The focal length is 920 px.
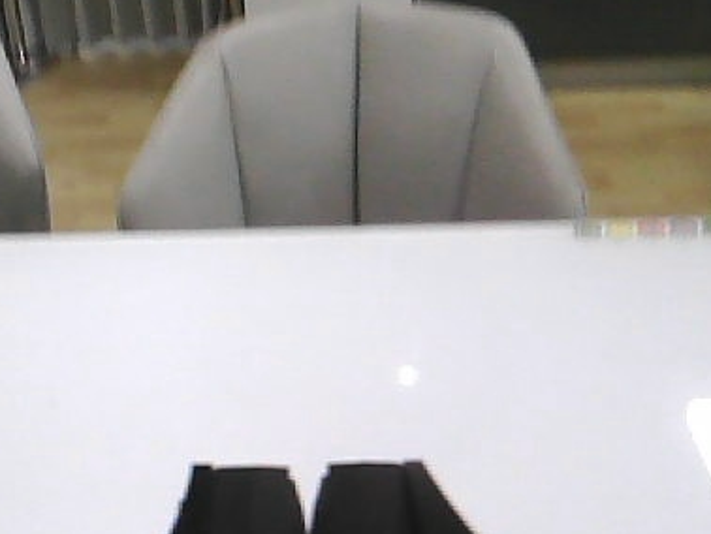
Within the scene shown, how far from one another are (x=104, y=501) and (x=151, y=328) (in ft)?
0.633

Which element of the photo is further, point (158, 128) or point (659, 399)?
point (158, 128)

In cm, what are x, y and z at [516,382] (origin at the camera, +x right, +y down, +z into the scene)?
(11.4, 8.2, 66.6)

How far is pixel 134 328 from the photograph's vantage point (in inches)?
28.82

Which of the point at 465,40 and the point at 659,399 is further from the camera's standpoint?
the point at 465,40

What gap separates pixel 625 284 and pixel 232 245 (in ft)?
1.131

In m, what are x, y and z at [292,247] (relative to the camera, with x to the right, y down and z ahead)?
(-0.058, -0.018, 0.847)

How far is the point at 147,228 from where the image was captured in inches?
36.95

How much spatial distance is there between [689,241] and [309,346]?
36.7 cm

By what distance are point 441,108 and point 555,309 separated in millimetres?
303

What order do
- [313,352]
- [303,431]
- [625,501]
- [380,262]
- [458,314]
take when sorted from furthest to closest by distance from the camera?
[380,262], [458,314], [313,352], [303,431], [625,501]

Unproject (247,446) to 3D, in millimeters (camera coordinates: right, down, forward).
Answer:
(-71, 119, 607)

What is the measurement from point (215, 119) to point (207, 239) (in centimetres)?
17.3

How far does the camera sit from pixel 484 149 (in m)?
0.949

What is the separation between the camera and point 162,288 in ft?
2.581

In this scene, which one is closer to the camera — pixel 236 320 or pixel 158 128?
pixel 236 320

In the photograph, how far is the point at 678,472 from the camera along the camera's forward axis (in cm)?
58.7

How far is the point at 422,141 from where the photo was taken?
981 mm

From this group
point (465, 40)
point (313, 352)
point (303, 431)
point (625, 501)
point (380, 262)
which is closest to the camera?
point (625, 501)

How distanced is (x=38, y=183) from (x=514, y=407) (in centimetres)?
63.8

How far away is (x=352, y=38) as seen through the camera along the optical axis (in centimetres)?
100.1

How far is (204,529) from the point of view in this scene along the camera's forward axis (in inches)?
3.86

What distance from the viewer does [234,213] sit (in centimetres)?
100.0
